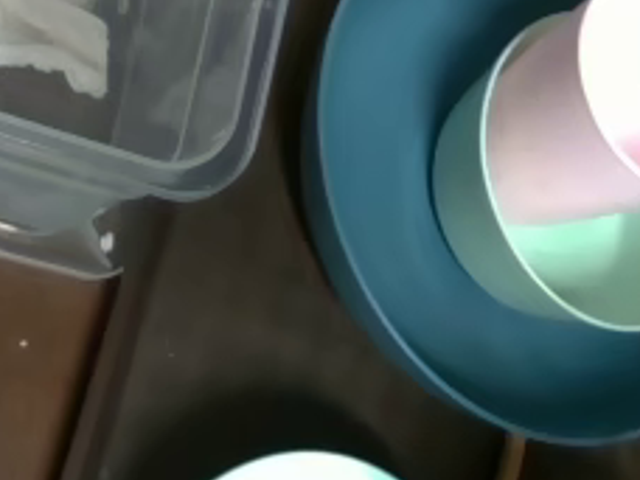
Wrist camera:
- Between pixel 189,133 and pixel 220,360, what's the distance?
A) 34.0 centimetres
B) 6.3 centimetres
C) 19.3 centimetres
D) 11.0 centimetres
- D) 11.0 centimetres
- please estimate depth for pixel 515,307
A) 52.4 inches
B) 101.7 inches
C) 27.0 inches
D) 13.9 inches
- D) 13.9 inches
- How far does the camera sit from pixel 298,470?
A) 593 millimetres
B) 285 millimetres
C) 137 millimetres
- B) 285 millimetres
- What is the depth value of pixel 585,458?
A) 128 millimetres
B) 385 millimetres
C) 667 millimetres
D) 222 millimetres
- B) 385 millimetres
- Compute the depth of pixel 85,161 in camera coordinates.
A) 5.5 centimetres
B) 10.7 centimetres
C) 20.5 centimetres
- C) 20.5 centimetres
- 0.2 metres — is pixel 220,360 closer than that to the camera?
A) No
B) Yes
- A) No
